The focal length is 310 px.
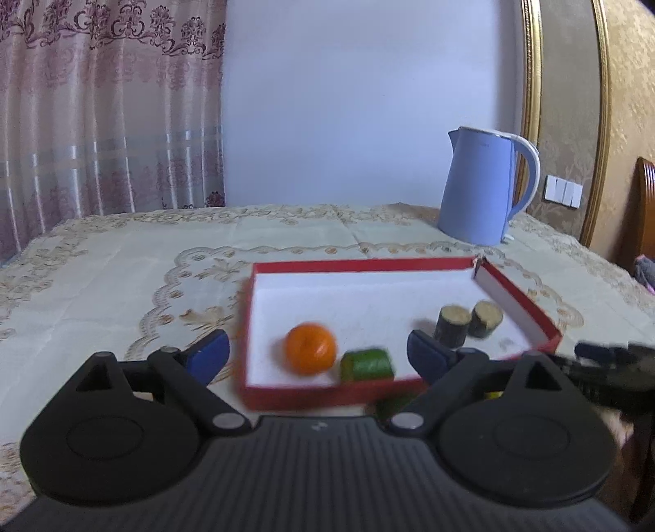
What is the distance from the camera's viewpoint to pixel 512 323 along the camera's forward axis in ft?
1.031

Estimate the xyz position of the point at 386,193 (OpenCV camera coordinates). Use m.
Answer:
(0.276, -0.272, 1.212)

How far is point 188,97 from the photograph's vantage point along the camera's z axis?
40.86 inches

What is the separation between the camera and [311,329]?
251mm

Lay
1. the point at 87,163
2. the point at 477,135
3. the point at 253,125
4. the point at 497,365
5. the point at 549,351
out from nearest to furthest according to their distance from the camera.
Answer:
1. the point at 497,365
2. the point at 549,351
3. the point at 477,135
4. the point at 87,163
5. the point at 253,125

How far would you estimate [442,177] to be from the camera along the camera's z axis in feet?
3.658

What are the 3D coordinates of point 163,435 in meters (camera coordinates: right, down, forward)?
(-0.033, 0.037, 0.050)

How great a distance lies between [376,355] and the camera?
229 millimetres

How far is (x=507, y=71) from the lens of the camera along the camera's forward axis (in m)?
0.821

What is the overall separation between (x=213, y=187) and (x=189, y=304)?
44.71 inches

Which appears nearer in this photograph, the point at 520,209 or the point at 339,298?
the point at 339,298

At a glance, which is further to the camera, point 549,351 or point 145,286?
point 145,286

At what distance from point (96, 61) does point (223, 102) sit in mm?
644

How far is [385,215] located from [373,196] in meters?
0.590

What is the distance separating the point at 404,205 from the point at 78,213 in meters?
0.928

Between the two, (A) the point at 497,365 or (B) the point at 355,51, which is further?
(B) the point at 355,51

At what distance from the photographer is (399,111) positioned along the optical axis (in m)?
1.046

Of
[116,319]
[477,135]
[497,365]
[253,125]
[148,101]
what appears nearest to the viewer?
[497,365]

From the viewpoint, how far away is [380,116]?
107.8cm

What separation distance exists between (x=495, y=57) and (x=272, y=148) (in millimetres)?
998

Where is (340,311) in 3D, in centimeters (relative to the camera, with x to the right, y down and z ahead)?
(2.3, 5.7, 33.2)

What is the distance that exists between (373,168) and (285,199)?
0.404 meters

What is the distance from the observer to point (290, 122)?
1.169m
